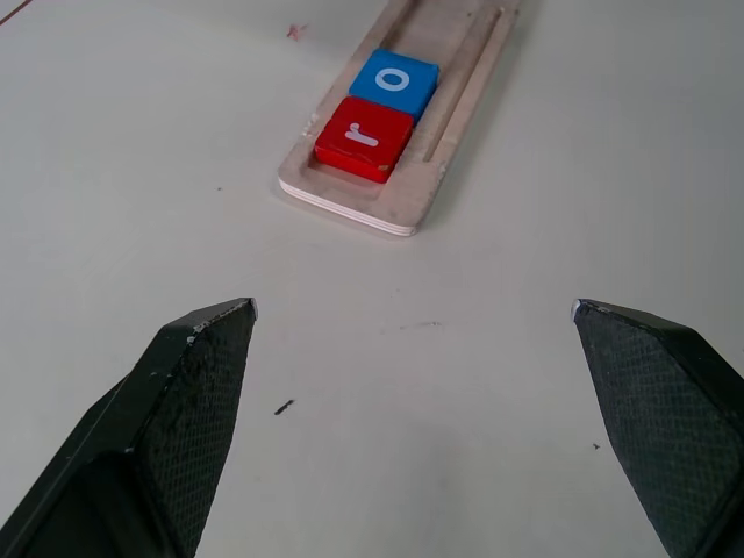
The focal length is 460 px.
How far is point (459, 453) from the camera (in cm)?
14.5
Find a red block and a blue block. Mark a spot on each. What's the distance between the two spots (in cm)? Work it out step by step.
Red block: pixel (363, 142), depth ~ 18.0 cm
Blue block: pixel (399, 81), depth ~ 19.3 cm
Gap across the image ~ 3.4 cm
Depth gap = 19.3 - 18.0 = 1.3 cm
Distance = sqrt(gap across the image**2 + depth gap**2) = sqrt(3.4**2 + 1.3**2) = 3.6 cm
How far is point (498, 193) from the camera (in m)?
0.19
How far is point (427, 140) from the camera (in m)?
0.19
